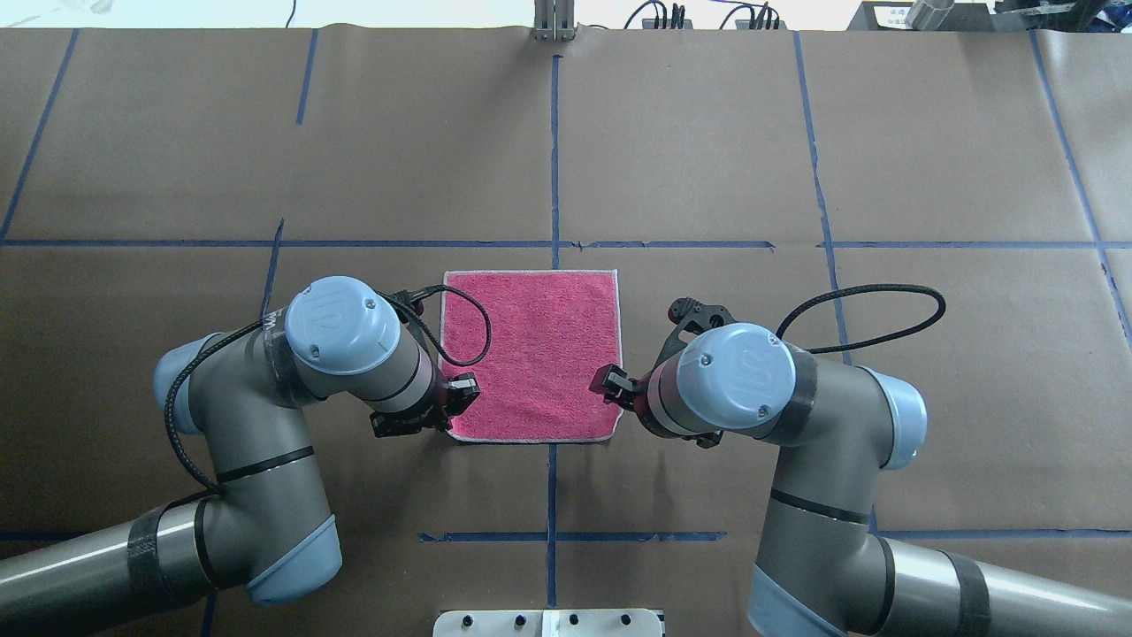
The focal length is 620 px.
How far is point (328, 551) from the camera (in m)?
0.502
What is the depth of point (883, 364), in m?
0.834
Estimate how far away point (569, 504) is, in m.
0.767
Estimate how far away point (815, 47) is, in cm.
102.8
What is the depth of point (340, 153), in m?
0.945
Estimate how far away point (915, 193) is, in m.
0.934
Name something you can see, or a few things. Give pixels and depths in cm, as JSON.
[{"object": "aluminium frame post", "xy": [554, 20], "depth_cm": 99.2}]
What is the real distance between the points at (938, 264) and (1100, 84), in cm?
47.4
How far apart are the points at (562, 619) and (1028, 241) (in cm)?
84.0
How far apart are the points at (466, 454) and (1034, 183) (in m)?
0.929
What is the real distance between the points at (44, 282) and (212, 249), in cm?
22.5
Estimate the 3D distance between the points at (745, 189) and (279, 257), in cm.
69.3
